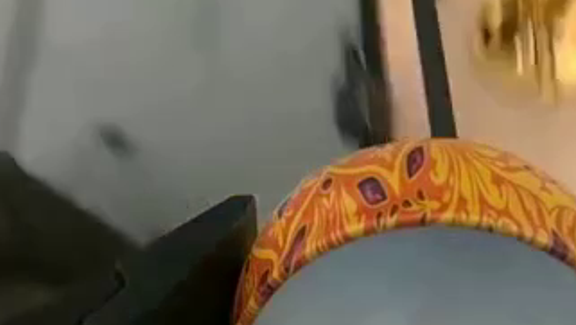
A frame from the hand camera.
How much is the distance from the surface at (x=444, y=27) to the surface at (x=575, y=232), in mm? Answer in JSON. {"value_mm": 237}
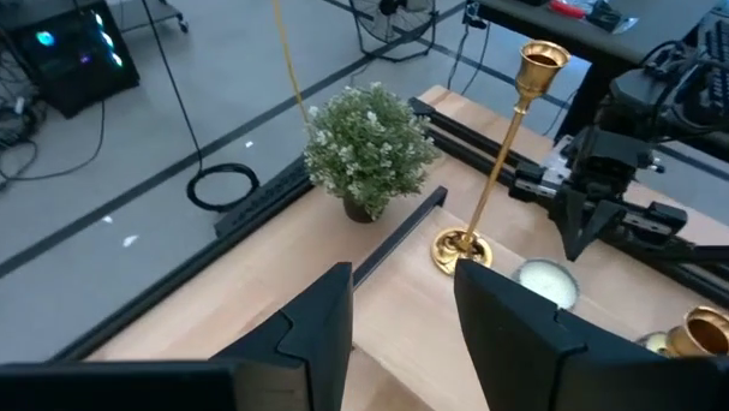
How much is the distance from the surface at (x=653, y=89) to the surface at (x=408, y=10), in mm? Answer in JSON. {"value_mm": 2337}
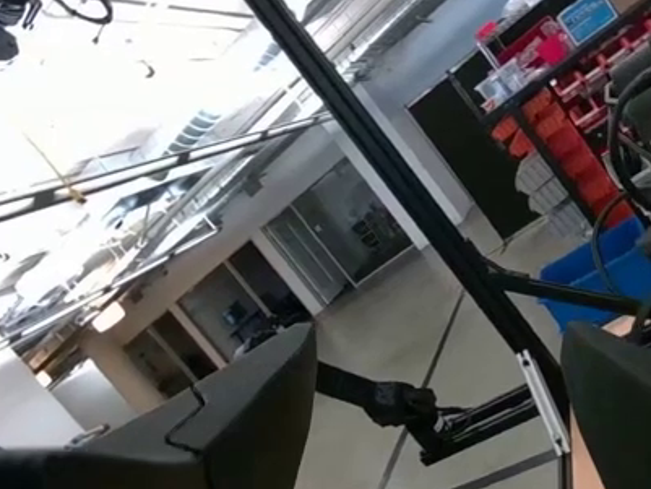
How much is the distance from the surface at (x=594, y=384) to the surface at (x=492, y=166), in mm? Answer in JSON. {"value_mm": 4600}
